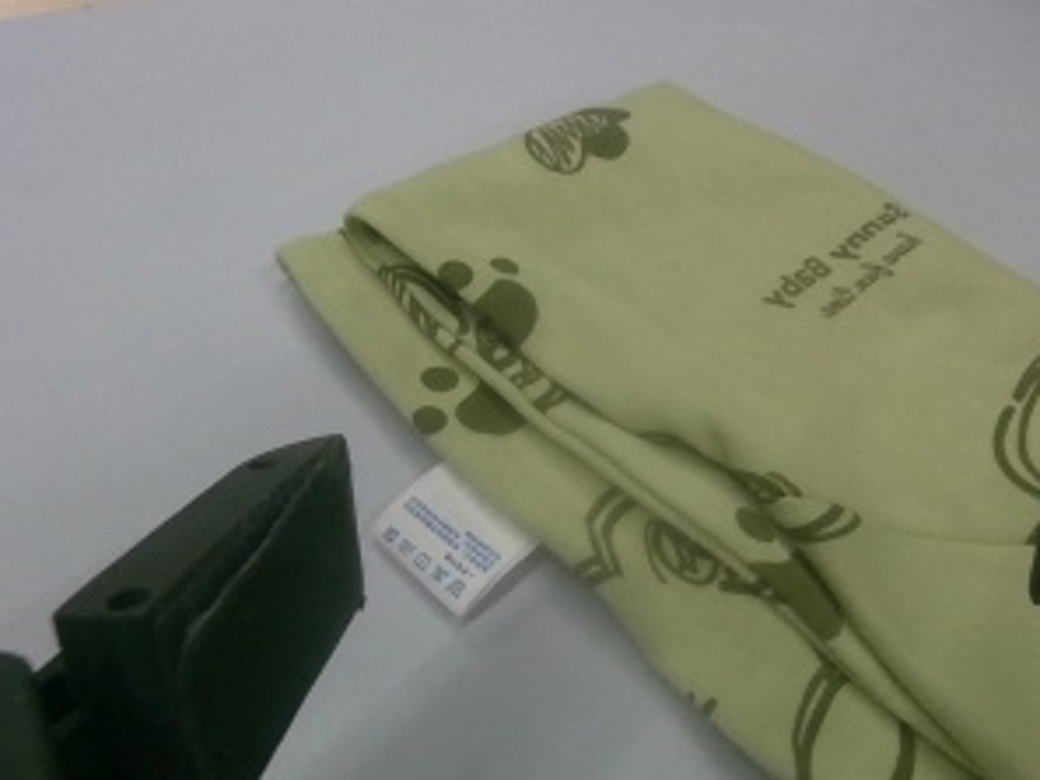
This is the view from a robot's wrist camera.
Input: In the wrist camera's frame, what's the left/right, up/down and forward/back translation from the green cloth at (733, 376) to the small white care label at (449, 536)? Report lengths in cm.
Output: Left: 5.4 cm, down: 3.1 cm and back: 1.1 cm.
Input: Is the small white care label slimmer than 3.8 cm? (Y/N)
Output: Y.
